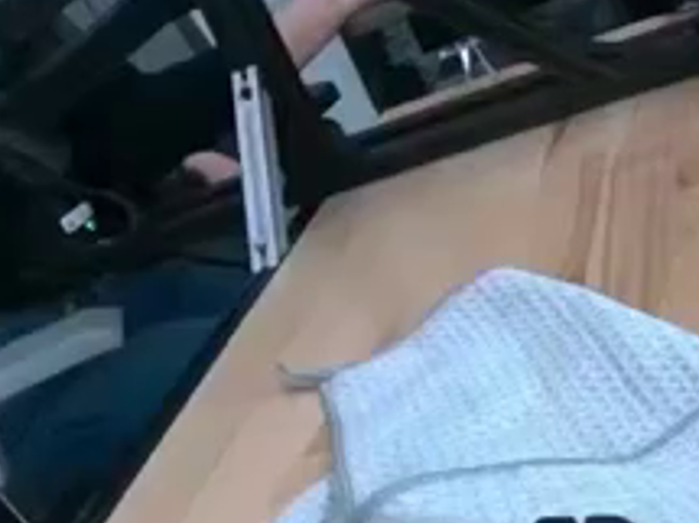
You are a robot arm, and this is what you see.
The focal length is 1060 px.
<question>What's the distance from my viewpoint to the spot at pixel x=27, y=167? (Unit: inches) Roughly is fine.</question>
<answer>35 in</answer>
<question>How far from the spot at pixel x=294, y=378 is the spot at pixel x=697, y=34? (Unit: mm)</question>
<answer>368 mm</answer>
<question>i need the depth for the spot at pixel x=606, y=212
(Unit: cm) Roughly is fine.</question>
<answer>56 cm</answer>
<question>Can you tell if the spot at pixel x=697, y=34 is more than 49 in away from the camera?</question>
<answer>no</answer>
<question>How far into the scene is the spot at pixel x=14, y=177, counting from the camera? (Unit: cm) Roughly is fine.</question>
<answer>90 cm</answer>
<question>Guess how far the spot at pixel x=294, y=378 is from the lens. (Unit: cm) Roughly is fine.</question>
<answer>54 cm</answer>
